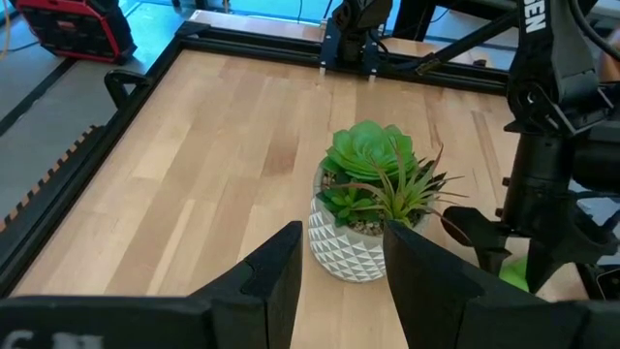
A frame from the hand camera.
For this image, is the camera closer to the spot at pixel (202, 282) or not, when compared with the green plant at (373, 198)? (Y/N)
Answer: N
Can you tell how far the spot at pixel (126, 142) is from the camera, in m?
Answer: 0.506 m
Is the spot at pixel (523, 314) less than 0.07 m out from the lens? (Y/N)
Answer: Y
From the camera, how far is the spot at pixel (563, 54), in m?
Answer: 0.303 m
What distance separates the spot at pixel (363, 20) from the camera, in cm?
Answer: 56.9 cm
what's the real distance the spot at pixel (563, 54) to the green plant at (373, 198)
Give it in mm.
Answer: 233 mm
